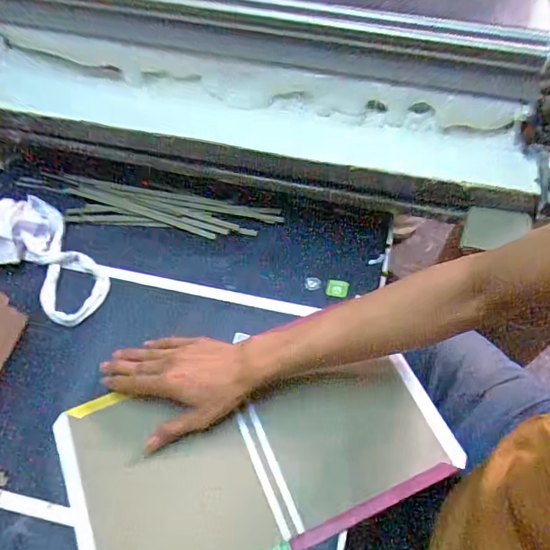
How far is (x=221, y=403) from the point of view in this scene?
0.453m

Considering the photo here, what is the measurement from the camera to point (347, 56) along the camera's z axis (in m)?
0.560

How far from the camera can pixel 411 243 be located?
0.597 m

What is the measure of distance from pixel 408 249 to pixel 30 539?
0.548 m

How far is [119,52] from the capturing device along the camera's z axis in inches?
25.77

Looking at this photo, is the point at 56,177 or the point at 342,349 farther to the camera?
the point at 56,177

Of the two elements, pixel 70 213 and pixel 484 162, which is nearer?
pixel 484 162

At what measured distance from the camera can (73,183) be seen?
69.8cm

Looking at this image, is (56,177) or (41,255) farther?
(56,177)

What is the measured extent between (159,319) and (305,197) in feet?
0.824

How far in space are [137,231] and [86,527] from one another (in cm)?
38.9

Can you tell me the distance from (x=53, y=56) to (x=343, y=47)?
419mm

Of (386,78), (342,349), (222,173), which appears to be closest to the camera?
(342,349)

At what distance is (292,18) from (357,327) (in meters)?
0.379

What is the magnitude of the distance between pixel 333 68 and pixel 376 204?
17.6cm

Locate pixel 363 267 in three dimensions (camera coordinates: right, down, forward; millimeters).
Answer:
(127, -9, 626)

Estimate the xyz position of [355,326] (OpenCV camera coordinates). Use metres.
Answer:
(0.082, 0.054, 0.442)

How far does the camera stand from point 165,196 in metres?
0.676

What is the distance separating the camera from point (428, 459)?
45.0 centimetres

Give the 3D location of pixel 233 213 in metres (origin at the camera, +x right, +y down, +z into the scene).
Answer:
(-0.059, -0.087, 0.664)

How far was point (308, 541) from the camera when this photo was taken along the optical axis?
40.9 centimetres

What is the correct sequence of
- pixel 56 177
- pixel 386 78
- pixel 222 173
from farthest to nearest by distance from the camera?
pixel 56 177
pixel 222 173
pixel 386 78

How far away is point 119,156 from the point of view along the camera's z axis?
647 millimetres
